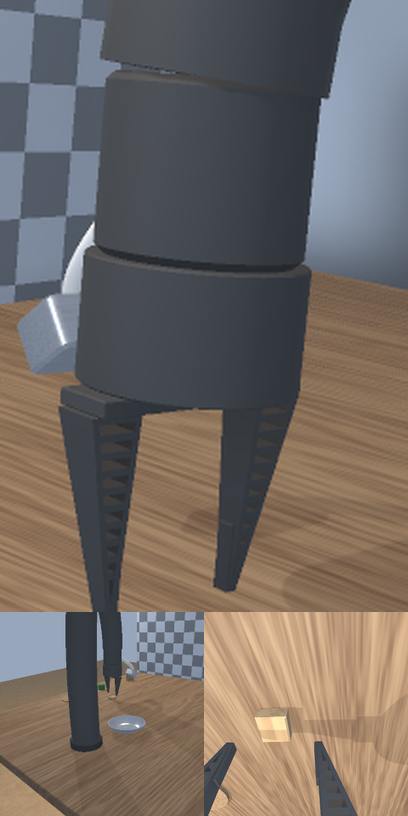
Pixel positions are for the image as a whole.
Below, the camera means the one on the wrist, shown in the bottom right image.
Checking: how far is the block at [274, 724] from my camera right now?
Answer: I'd estimate 4.2 inches.
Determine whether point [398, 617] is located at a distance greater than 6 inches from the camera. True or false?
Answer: False.
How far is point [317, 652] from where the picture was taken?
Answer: Depth: 3.4 inches.
